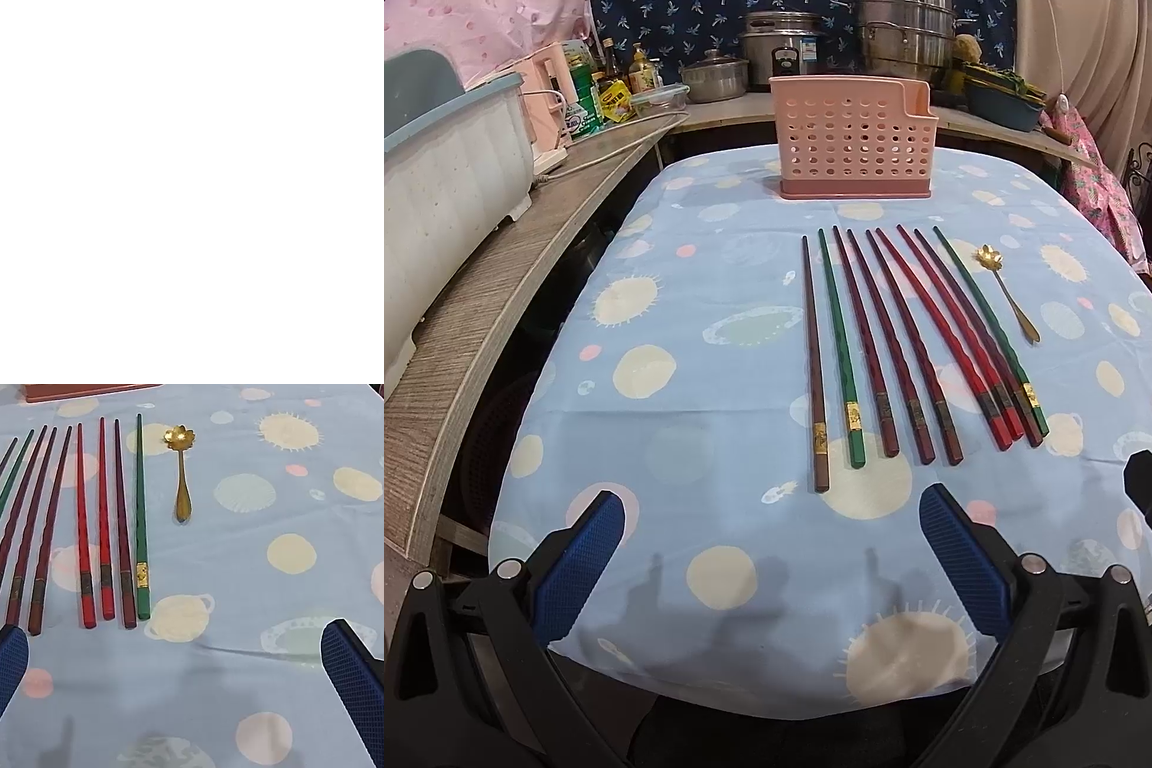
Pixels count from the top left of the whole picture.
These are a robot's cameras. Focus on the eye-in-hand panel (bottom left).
- In this picture, how far from the camera is the point at x=263, y=468? (in cm)
- 30.4 cm.
- For this image, determine the depth of the small gold spoon @ x=181, y=471. (in cm)
- 30.3 cm.
- what is distance of the table @ x=379, y=578 to the camera
(in cm)
- 23.3 cm.
- What's the camera depth reading for the point at x=325, y=499? (in cm)
- 28.0 cm.
- depth from camera for the point at x=173, y=442
(in cm)
- 32.6 cm.
- Is the gap between the camera and the point at x=7, y=414 smaller than 22 cm? Reply YES or NO.
- NO.
